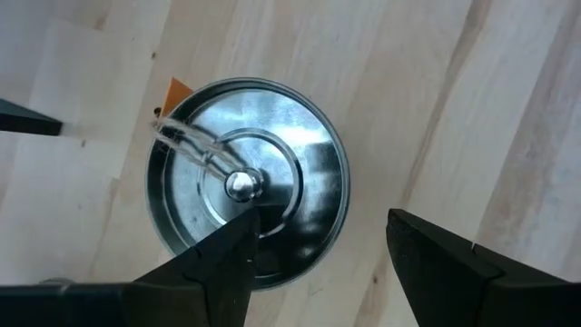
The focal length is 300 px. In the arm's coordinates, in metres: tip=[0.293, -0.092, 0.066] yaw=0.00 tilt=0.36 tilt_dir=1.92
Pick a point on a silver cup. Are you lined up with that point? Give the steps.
Silver cup: at (246, 185)
Spot straight below the gripper: (320, 216)
Error right in the picture: about -0.027 m
Error up in the picture: about 0.012 m
Picture right, in the arm's axes = (cos(yaw), sin(yaw)) = (cos(0.00), sin(0.00)) = (1.000, 0.000)
Picture up, in the arm's axes = (-sin(yaw), cos(yaw)) = (0.000, 1.000)
Move = error right * picture right + error up * picture up = -0.027 * (1.000, 0.000) + 0.012 * (0.000, 1.000) = (-0.027, 0.012) m
Goal = tip + move = (0.293, -0.092) + (-0.027, 0.012) = (0.266, -0.080) m
Distance to move = sqrt((-0.027)^2 + 0.012^2) = 0.030 m
Lined up (within 0.02 m)? 0.030 >= 0.02, so no
